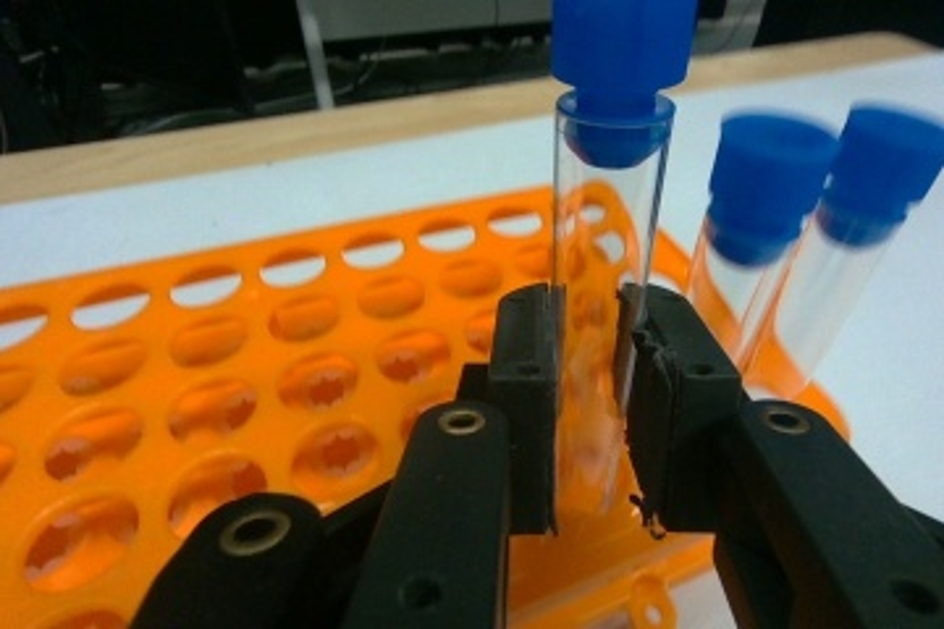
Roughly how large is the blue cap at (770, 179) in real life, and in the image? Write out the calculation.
Actual span: about 2.2 cm
Edges: (752, 266), (784, 115)
Span in pixels = sqrt((784 - 752)^2 + (266 - 115)^2) = 154 px
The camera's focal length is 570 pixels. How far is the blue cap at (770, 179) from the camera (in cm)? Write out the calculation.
Depth = focal length * actual span / span in pixels = 570 * 2.2 / 154 = 8.1 cm
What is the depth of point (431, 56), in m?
2.03
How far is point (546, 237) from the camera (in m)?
0.18
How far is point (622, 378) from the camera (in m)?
0.08
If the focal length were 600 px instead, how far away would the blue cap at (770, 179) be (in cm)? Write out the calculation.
Depth = focal length * actual span / span in pixels = 600 * 2.2 / 154 = 8.6 cm
